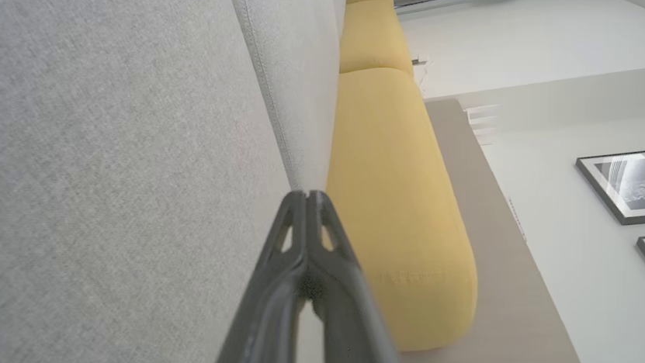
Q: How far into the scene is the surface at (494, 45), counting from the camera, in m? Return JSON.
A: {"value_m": 2.381}
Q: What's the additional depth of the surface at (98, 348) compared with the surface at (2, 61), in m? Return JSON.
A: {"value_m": 0.034}
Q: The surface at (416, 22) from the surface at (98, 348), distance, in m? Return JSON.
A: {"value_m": 3.270}
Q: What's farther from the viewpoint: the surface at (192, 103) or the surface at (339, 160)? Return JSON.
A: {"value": "surface at (339, 160)"}
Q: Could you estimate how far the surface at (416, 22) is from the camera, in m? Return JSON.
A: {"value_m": 3.020}
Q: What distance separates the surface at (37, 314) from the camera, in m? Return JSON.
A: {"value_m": 0.135}
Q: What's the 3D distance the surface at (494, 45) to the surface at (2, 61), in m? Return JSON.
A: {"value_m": 2.675}
